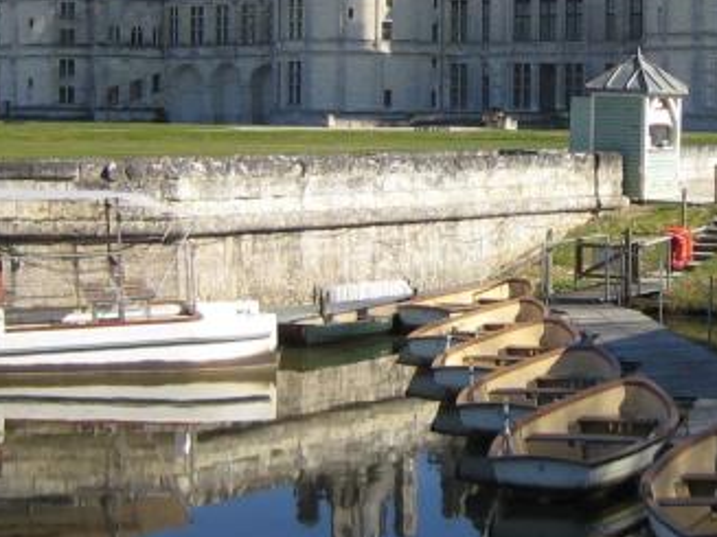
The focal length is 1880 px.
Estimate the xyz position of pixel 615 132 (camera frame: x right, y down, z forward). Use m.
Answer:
(5.64, -2.99, 41.04)

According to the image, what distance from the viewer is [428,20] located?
7828cm

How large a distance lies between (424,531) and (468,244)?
1958 cm

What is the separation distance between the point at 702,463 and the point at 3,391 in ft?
44.0

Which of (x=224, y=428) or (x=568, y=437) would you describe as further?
(x=224, y=428)

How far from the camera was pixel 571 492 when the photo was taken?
18705 mm

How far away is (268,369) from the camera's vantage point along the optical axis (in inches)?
1128

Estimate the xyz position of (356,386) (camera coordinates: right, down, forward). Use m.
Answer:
(-0.02, 1.76, 28.23)

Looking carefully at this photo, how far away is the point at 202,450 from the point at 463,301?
9.10 meters

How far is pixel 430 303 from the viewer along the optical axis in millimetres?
31590

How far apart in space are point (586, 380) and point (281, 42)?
187 ft

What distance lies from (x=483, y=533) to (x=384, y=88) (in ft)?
197

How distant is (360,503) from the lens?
66.2 ft

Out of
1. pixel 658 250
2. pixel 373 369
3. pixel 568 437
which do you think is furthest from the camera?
pixel 658 250

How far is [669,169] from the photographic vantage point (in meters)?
41.5

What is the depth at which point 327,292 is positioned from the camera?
33.2 metres

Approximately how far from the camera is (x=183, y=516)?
19.5 metres

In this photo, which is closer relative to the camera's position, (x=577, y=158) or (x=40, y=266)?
(x=40, y=266)

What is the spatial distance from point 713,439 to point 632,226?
2219 centimetres

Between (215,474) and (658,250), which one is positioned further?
(658,250)

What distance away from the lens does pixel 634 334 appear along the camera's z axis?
27.8m

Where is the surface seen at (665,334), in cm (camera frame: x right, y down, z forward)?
(453, 98, 2758)

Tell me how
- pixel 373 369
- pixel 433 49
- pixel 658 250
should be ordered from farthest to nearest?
pixel 433 49, pixel 658 250, pixel 373 369
